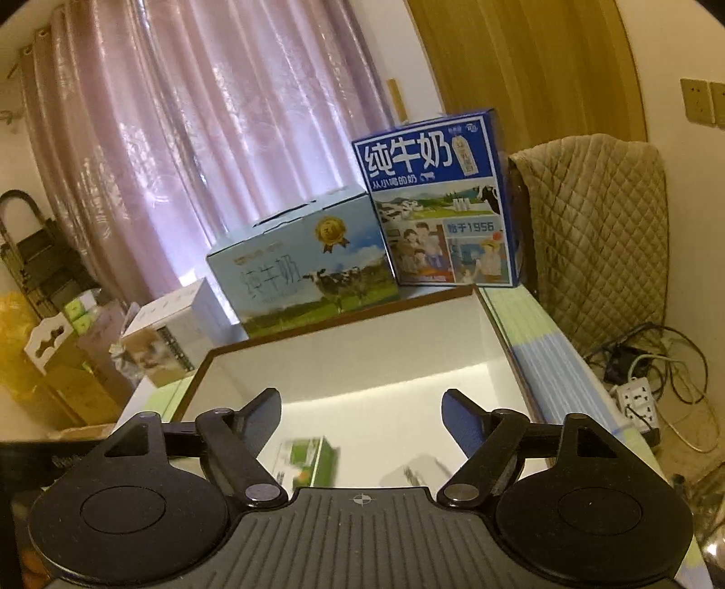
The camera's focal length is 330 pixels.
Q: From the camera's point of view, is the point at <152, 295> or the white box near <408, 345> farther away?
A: the point at <152, 295>
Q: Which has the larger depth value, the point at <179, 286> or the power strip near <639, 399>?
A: the point at <179, 286>
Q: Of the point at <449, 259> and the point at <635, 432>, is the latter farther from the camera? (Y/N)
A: N
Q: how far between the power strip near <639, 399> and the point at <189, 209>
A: 1738mm
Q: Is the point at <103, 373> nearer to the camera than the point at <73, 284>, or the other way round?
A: the point at <103, 373>
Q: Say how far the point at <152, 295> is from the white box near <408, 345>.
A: 1682mm
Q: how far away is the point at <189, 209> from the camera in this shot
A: 1381mm
